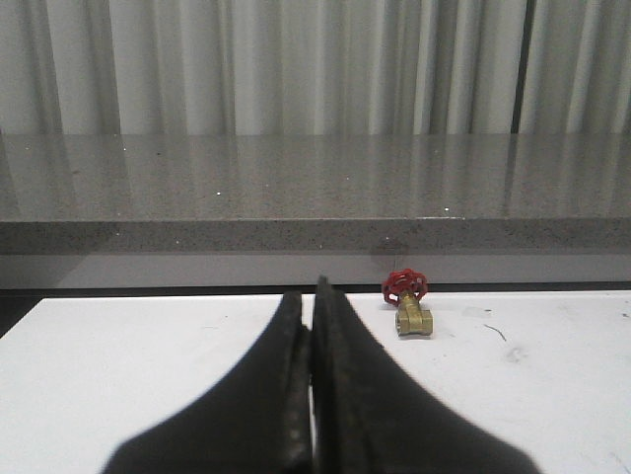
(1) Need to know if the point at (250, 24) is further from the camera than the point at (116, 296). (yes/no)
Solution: yes
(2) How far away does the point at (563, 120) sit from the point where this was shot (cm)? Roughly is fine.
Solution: 118
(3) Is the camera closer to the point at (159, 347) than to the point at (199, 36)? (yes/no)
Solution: yes
